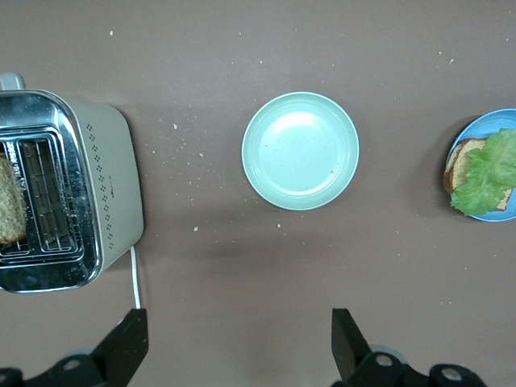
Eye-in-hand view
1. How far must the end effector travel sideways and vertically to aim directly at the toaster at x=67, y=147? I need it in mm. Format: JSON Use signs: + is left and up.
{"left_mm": 214, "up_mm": 103}
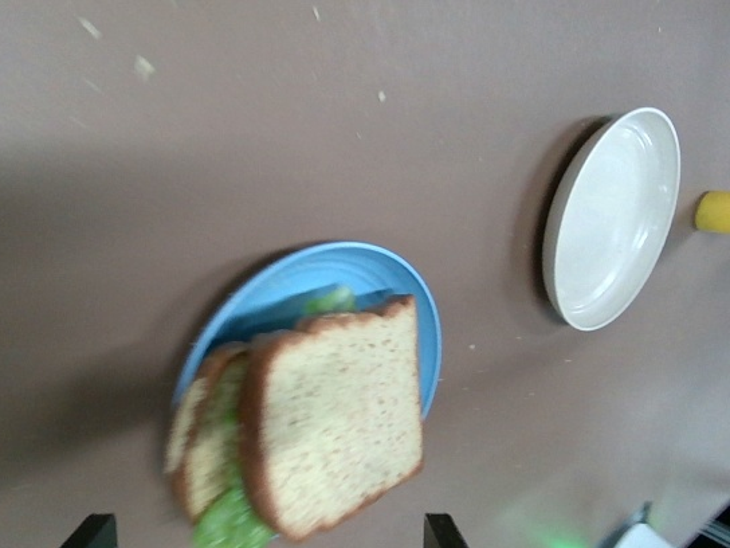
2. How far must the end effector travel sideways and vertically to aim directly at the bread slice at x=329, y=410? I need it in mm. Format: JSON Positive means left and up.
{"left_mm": -23, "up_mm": 9}
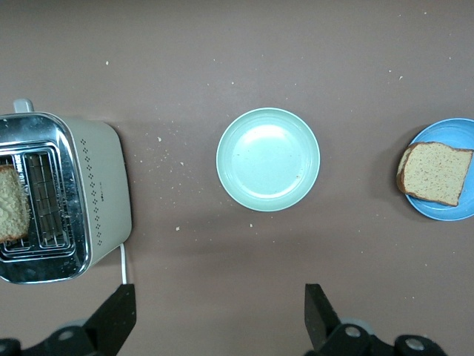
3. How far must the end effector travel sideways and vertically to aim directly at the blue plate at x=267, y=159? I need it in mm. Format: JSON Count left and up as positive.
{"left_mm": -65, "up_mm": 69}
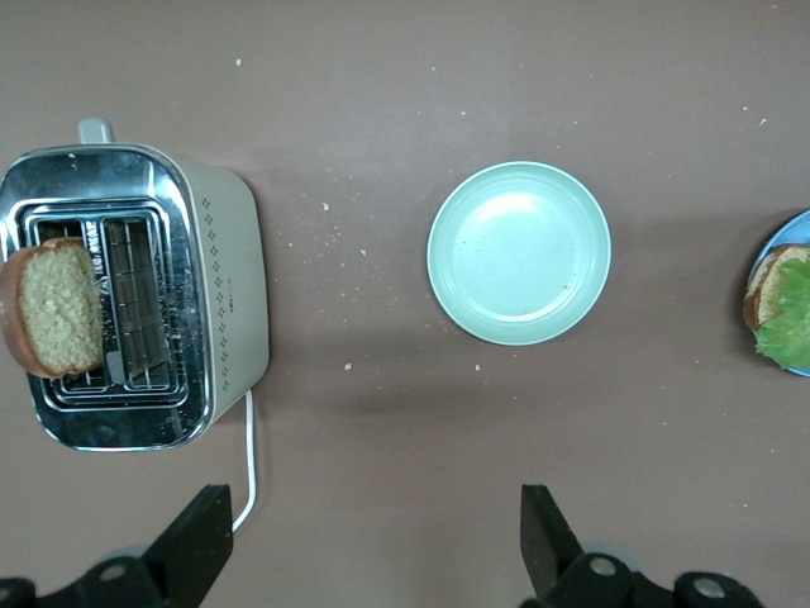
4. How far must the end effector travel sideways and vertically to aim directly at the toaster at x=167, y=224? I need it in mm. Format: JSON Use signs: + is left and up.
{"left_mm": 174, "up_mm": 108}
